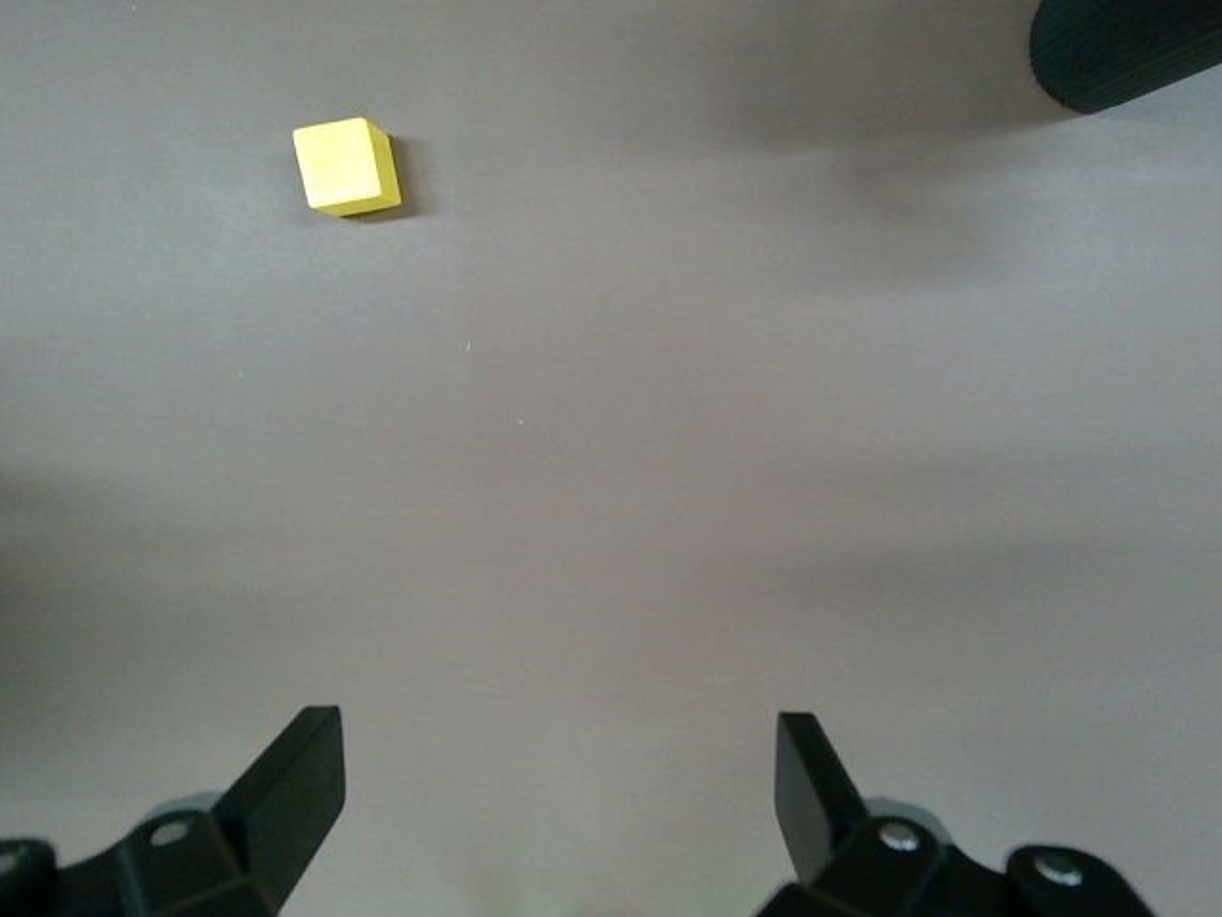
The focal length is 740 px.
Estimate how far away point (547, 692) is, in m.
0.60
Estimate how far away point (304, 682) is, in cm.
60.3
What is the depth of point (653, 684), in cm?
60.2
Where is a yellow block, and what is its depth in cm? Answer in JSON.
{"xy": [346, 161], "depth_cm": 47.2}
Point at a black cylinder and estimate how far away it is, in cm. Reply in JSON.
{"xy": [1100, 52], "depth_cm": 44.0}
